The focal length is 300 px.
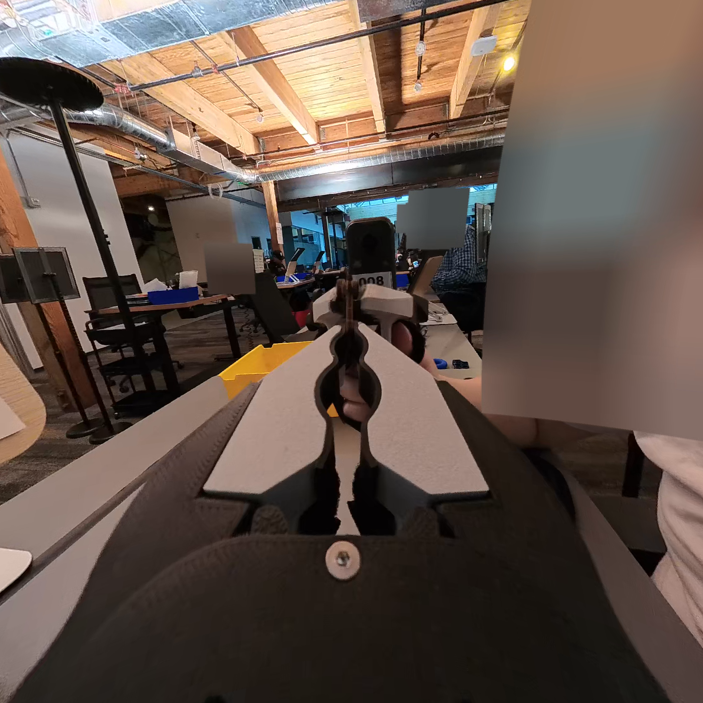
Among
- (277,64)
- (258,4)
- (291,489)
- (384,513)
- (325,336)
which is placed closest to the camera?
(291,489)

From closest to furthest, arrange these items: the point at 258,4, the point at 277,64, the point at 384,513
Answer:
the point at 384,513 → the point at 258,4 → the point at 277,64

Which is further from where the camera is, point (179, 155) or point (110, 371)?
point (179, 155)

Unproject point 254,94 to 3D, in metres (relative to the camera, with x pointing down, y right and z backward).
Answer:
(-3.621, -1.372, -4.268)

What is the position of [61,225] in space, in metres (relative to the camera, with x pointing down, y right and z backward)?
(-1.727, -4.025, -4.181)

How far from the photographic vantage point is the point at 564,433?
1.244ft

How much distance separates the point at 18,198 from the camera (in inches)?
85.33

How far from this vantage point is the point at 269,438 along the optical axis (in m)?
0.08

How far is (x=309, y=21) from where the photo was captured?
122.09 inches

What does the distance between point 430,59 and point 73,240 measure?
5515mm

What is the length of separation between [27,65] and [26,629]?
2.06m

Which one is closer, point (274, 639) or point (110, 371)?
point (274, 639)

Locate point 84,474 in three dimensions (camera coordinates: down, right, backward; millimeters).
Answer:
(194, -417, -467)

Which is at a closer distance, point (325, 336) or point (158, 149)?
point (325, 336)

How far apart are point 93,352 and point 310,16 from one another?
4.94 metres

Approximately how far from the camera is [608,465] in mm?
1357

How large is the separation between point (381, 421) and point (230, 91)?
576.5 cm

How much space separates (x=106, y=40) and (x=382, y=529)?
3434 mm

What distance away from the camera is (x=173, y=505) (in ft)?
0.20

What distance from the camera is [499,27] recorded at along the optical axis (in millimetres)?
3380

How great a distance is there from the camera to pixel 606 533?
29.2 cm

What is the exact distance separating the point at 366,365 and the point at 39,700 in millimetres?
89

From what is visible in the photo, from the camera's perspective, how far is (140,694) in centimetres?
3.8
